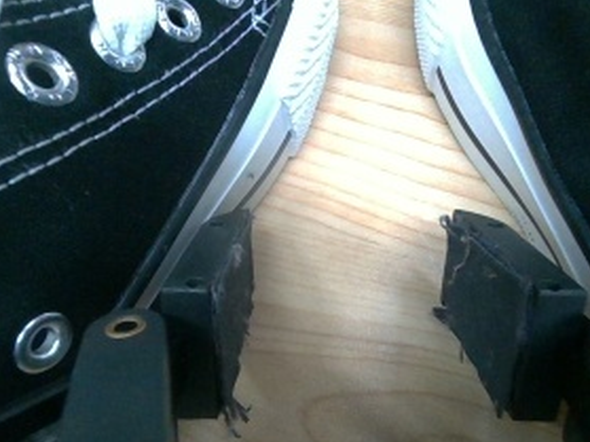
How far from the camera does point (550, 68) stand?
9.6 centimetres

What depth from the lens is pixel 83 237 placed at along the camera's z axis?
7.9 cm

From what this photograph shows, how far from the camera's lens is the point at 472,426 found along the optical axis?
0.308ft

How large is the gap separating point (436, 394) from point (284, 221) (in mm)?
55

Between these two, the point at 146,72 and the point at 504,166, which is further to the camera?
the point at 504,166

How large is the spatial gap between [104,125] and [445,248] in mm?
83

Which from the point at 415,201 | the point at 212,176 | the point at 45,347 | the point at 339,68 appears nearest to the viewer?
the point at 45,347

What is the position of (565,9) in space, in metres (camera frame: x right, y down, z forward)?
(0.055, -0.043, 0.093)

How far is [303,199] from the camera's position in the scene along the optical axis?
12.4 centimetres

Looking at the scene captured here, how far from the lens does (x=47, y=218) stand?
73 millimetres

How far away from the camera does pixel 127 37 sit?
0.084 meters

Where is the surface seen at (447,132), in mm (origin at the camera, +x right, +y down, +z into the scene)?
(45, -26, 135)

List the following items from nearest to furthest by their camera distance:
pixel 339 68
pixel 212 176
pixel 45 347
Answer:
pixel 45 347 → pixel 212 176 → pixel 339 68

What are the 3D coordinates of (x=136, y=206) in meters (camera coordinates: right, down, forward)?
(-0.030, -0.003, 0.088)

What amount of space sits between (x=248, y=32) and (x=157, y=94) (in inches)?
1.29

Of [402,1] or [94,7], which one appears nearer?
[94,7]

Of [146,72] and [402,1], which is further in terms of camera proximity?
[402,1]

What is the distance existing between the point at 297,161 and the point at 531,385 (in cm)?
8.3

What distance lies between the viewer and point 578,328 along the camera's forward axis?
6.4 cm

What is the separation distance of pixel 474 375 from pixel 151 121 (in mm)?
86

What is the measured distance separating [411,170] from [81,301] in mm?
90

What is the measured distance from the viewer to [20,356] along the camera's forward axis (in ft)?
0.234

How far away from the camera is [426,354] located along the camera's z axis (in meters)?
0.102
